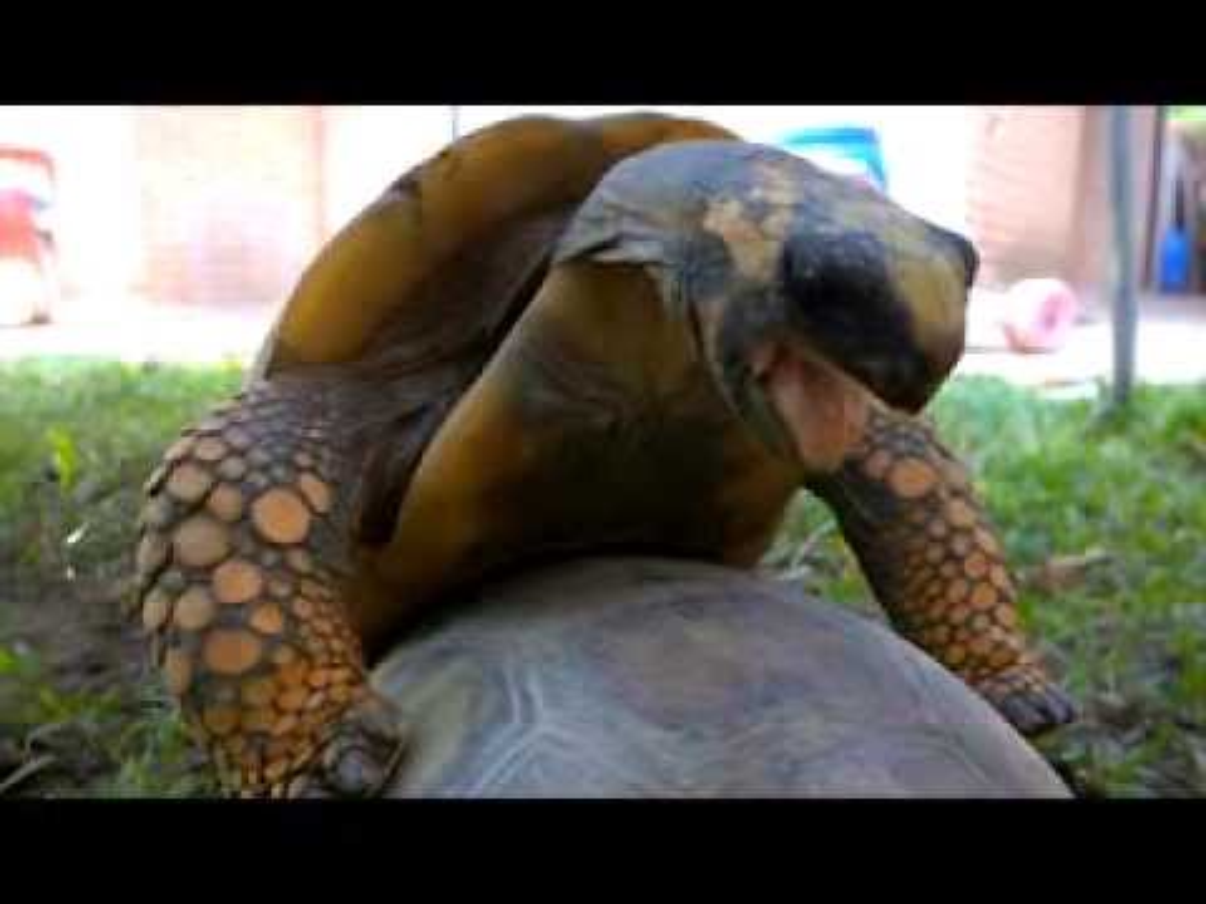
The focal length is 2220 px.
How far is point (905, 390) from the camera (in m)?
0.40
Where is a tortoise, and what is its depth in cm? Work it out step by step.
Position in the image: (566, 423)
Edge pixels: (136, 558), (966, 302)
Span in pixels = √((966 - 136)² + (558 - 302)²) = 869 px
True span ≈ 20.0 cm
Distance = focal length × true span / span in pixels = 2220 × 20.0 / 869 = 51.1 cm
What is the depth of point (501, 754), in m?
0.44
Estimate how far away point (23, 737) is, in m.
0.69
